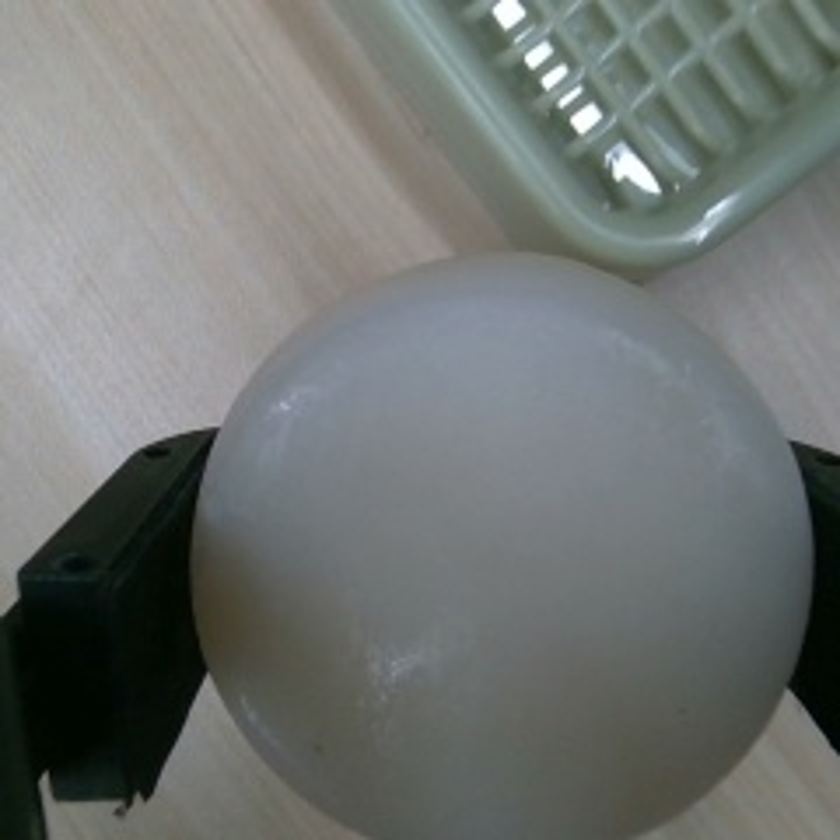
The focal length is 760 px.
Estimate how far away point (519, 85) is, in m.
0.14
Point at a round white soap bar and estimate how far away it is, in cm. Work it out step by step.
Location: (505, 551)
Edges: (194, 547), (810, 547)
Apparent span = 810 - 194 = 616 px
Actual span: about 6.2 cm
Depth = focal length * actual span / apparent span = 760 * 6.2 / 616 = 7.6 cm
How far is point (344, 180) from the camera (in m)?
0.15
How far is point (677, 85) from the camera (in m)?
0.14
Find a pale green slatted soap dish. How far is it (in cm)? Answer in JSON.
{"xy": [631, 117], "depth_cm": 13.8}
